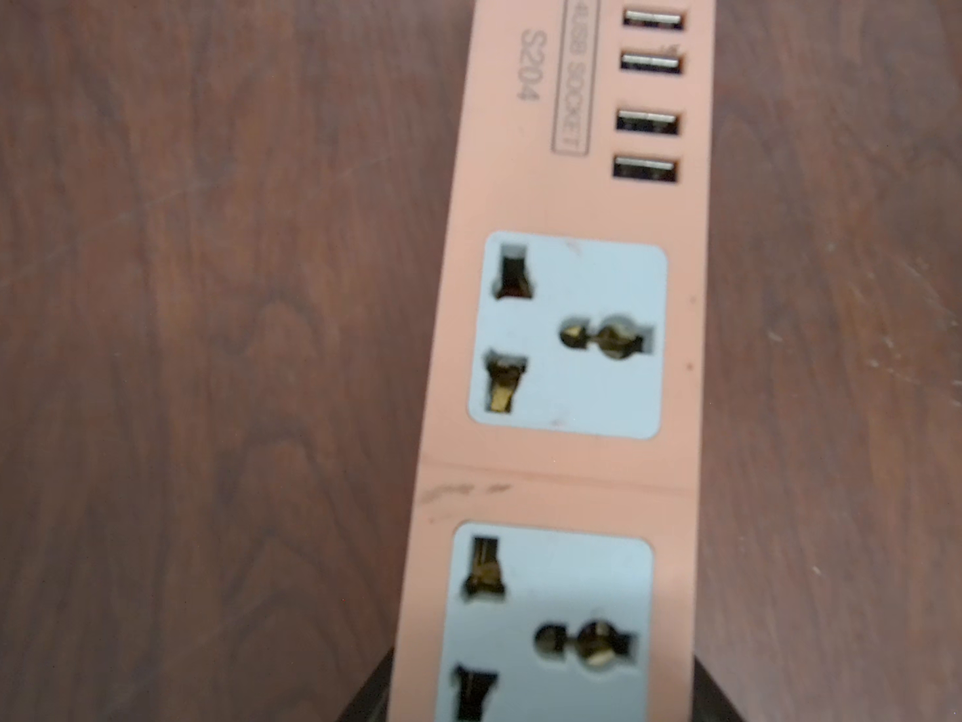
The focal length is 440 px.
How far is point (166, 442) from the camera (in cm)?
10.5
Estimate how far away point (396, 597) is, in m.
0.10
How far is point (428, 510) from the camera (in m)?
0.07
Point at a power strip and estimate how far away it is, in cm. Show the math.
Position in the image: (489, 677)
Endpoints: (428, 388), (702, 400)
Span in pixels = √((702 − 428)² + (400 − 388)²) = 274 px
True span ≈ 4.7 cm
Distance = focal length × true span ÷ span in pixels = 440 × 4.7 ÷ 274 = 7.5 cm
